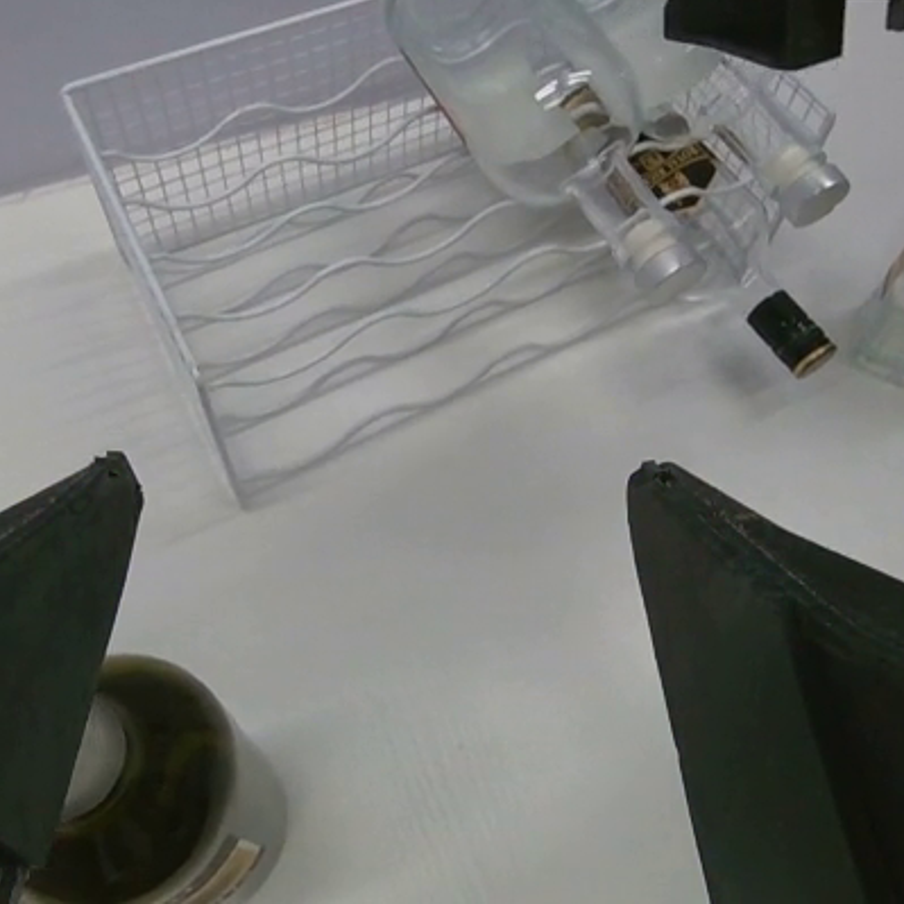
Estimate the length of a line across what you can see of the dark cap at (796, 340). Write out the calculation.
True span: about 4.9 cm
Edges: (761, 301), (819, 365)
Span in the image = sqrt((819 - 761)^2 + (365 - 301)^2) = 86 px
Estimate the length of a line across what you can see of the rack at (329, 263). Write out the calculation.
True span: about 25.2 cm
Edges: (259, 30), (442, 405)
Span in the image = sqrt((442 - 259)^2 + (405 - 30)^2) = 417 px
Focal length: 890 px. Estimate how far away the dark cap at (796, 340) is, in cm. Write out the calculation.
Distance from the camera = focal length * true span / span in the image = 890 * 4.9 / 86 = 50.7 cm
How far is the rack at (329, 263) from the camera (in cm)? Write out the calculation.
Distance from the camera = focal length * true span / span in the image = 890 * 25.2 / 417 = 53.8 cm
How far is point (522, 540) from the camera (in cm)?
49.9
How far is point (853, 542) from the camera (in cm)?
50.6
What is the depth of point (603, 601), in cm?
48.2
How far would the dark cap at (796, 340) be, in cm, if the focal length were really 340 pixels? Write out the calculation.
Distance from the camera = focal length * true span / span in the image = 340 * 4.9 / 86 = 19.4 cm
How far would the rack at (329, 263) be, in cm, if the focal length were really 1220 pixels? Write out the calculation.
Distance from the camera = focal length * true span / span in the image = 1220 * 25.2 / 417 = 73.7 cm
